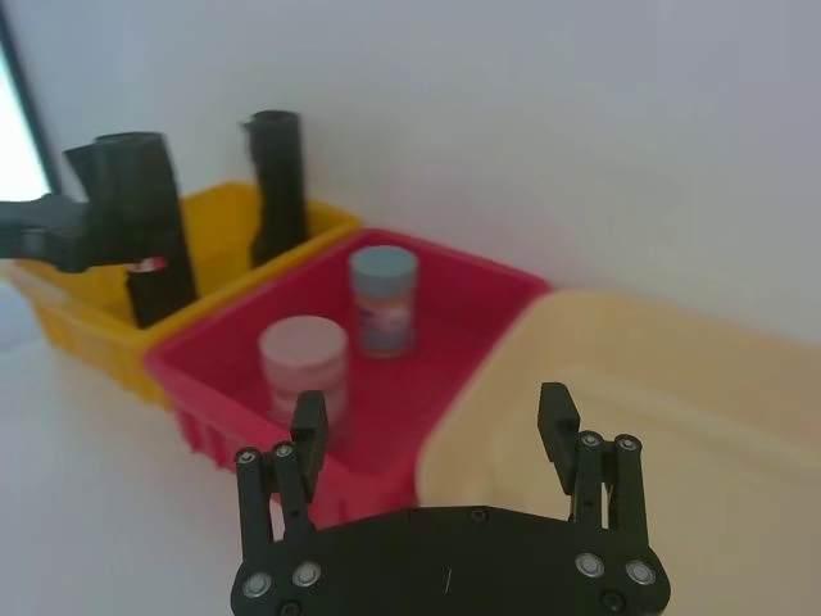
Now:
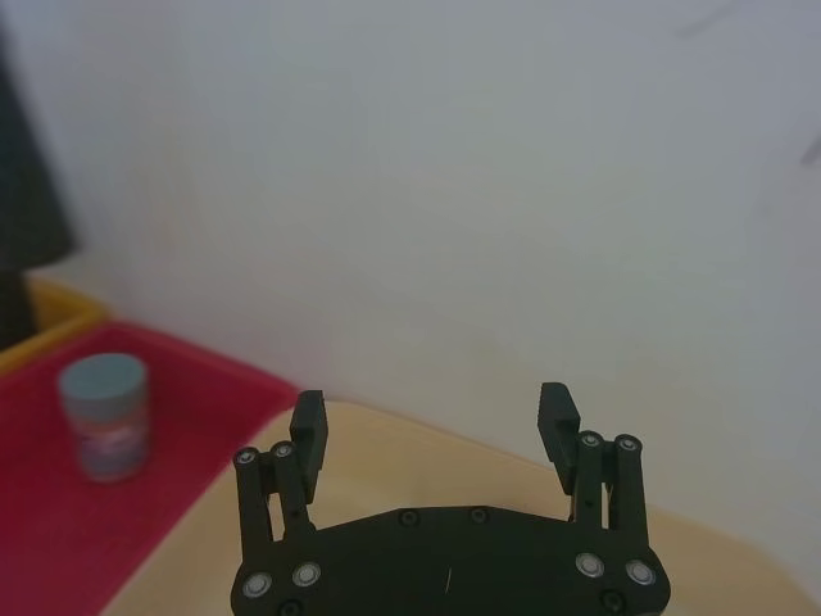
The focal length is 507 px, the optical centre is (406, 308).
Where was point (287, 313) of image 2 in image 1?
[542, 204]
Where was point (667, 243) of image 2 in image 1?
out of view
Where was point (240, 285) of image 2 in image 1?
[494, 181]
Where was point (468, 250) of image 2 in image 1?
[765, 107]
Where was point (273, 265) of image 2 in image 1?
[531, 155]
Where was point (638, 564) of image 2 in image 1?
on the gripper
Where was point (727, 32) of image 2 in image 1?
out of view
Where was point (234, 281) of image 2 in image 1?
[487, 178]
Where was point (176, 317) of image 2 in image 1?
[426, 221]
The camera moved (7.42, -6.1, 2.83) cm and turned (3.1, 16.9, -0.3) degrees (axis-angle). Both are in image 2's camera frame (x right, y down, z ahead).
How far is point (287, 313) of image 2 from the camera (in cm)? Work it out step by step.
In image 1: (542, 204)
Lens distortion: small
Without the rotation = (542, 204) rotated by (-3.1, -16.9, 0.3) degrees = (389, 236)
Disparity in x = 389 - 287 = 102 px
Pixels from centre = 389 - 406 = -17 px
Depth = (focal length * move right - pixels from centre * move ahead) / disparity = (507 * 7.42 - (-17) * 2.83) / 102 = (3761.94 - (-48.11)) / 102 = 3810.05 / 102 = 37.4 cm
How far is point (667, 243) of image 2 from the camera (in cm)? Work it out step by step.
In image 1: out of view, so can't triangulate
Depth by eye: about 26.8 cm
